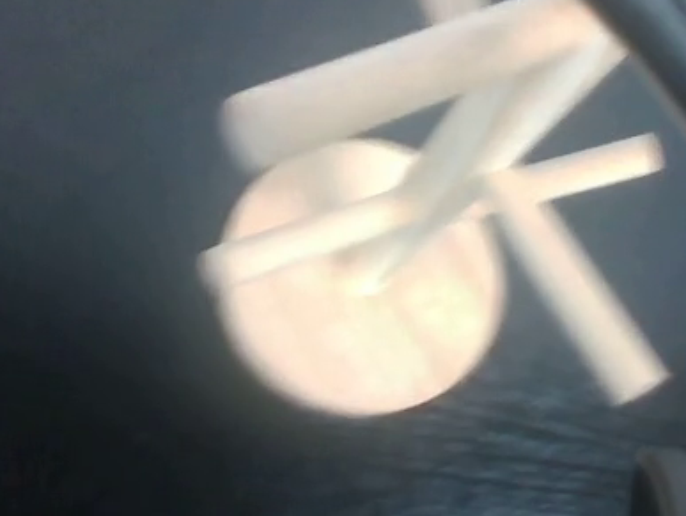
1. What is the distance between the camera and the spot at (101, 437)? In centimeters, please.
43.4 cm
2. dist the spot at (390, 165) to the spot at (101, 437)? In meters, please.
0.167 m
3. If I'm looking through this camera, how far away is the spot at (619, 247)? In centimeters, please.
49.6 cm
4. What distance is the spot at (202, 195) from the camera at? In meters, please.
0.469 m
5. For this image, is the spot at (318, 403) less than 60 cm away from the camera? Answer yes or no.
Yes
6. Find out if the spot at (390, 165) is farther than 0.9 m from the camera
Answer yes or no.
No
